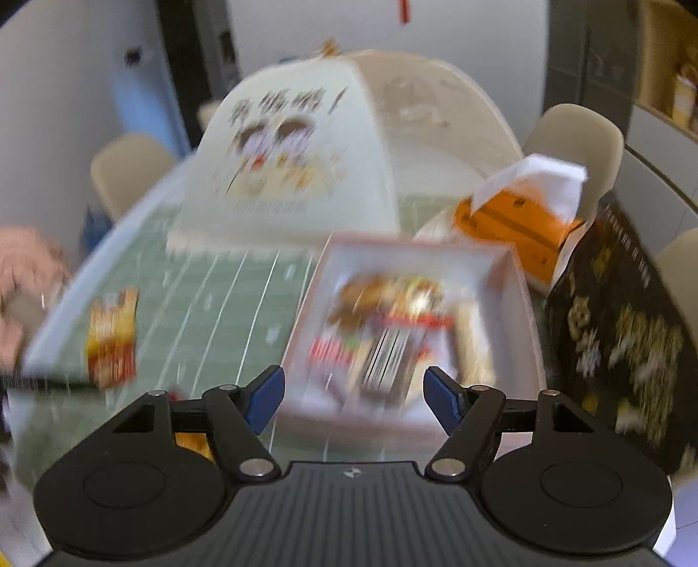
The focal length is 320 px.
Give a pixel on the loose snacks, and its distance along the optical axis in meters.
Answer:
(111, 340), 0.327 meters

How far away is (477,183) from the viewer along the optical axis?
55.6 cm

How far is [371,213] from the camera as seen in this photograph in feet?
1.27

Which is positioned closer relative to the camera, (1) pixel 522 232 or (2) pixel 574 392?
(2) pixel 574 392

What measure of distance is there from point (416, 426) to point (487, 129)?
1.839 ft

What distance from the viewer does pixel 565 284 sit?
279mm

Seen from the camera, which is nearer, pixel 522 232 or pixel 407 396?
pixel 407 396

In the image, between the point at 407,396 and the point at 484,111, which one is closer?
the point at 407,396

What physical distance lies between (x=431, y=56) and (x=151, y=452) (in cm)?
198.8

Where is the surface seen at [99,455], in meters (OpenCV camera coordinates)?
(-0.054, 0.035, 0.047)

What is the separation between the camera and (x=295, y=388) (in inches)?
10.18

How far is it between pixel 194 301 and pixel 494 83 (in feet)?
6.34

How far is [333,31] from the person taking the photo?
135.8 cm

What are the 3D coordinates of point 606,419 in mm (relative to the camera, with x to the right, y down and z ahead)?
(183, 90, 167)

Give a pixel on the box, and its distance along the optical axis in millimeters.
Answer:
[518,305], 275 millimeters

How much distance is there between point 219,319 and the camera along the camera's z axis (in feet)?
1.19

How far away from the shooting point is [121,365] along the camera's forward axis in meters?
0.31

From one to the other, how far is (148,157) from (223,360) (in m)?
1.09

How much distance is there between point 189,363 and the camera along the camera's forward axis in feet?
1.06
